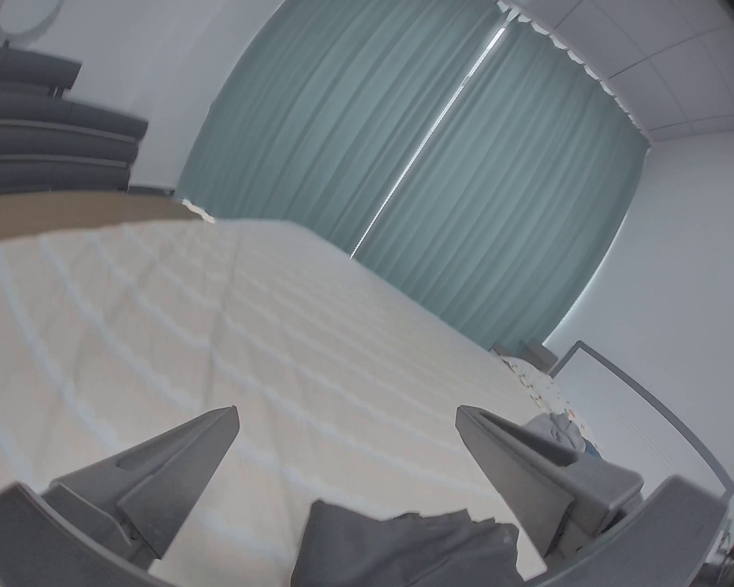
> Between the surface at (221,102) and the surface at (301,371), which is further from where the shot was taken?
The surface at (221,102).
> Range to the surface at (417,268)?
1649 millimeters.
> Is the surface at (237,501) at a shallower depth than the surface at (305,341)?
Yes.
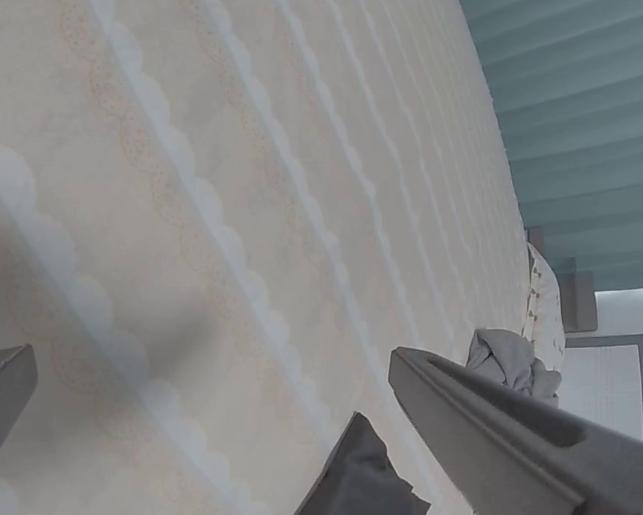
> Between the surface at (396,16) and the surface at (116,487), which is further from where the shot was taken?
The surface at (396,16).
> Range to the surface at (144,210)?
156 millimeters.
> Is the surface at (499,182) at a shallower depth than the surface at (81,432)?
No.
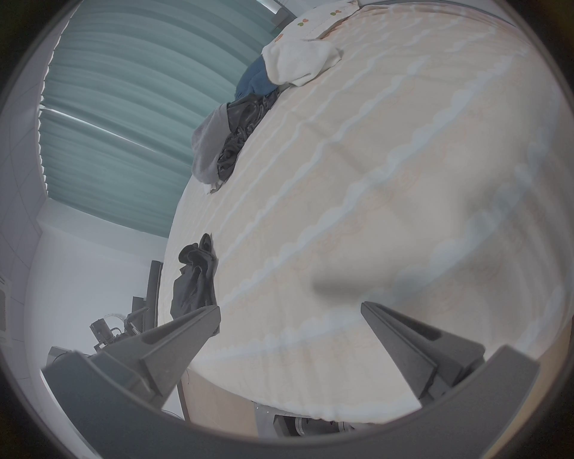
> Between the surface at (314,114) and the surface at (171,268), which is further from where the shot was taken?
The surface at (171,268).
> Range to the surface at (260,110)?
340 millimeters.
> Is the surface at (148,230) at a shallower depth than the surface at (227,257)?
No.
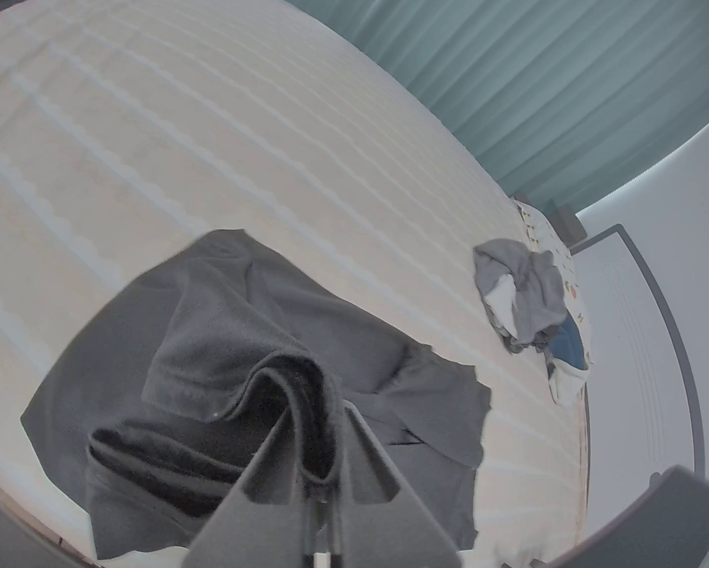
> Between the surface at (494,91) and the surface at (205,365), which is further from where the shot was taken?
The surface at (494,91).
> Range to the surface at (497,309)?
440 millimeters.
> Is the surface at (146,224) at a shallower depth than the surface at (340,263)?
Yes.
